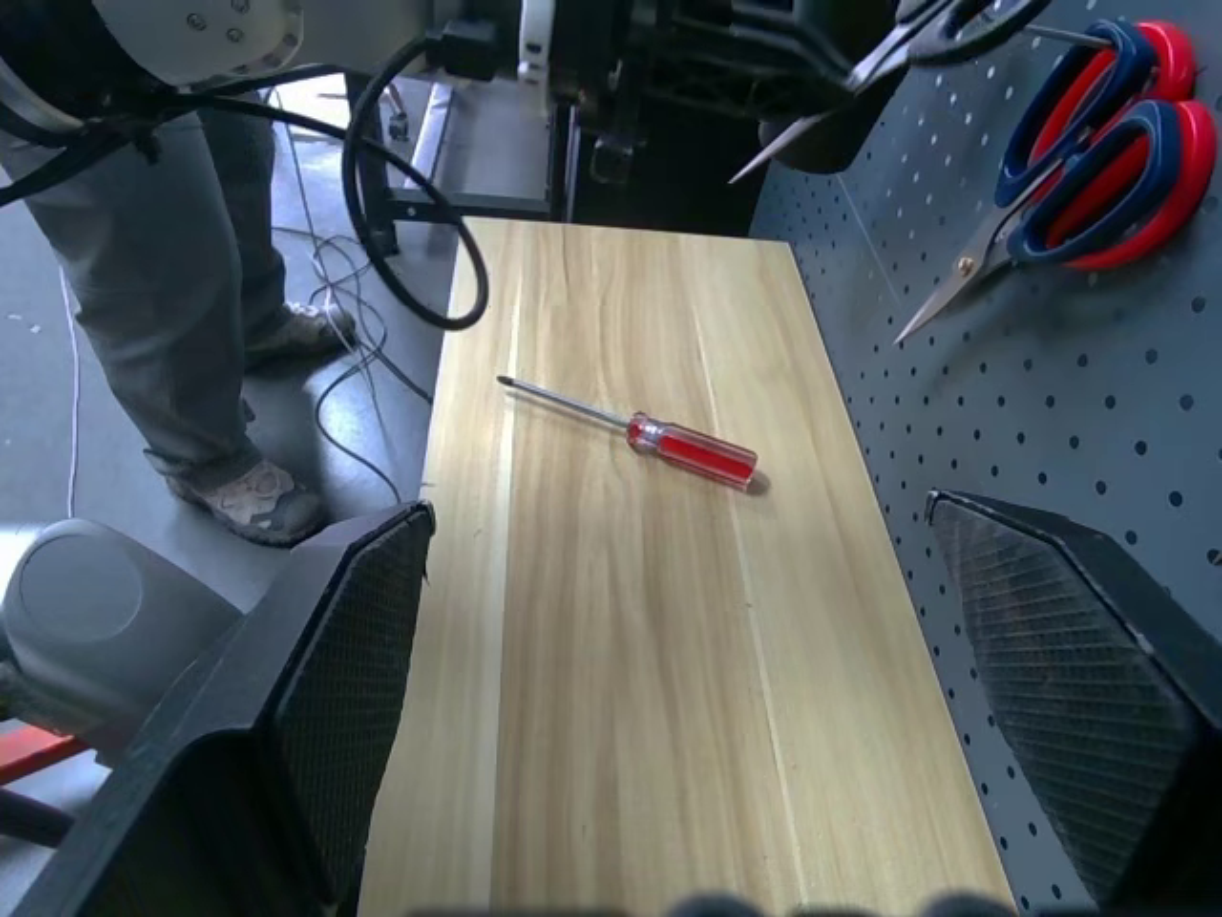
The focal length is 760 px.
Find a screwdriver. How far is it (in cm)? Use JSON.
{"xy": [711, 457], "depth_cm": 47.7}
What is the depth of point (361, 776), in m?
0.077
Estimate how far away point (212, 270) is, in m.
0.888
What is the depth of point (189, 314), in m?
0.894
